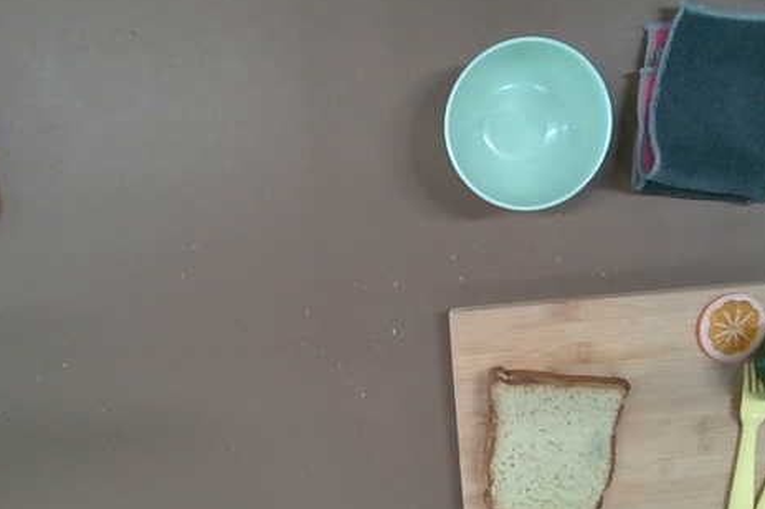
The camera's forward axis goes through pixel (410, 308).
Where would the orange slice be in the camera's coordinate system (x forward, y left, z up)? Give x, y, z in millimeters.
(529, -266, -18)
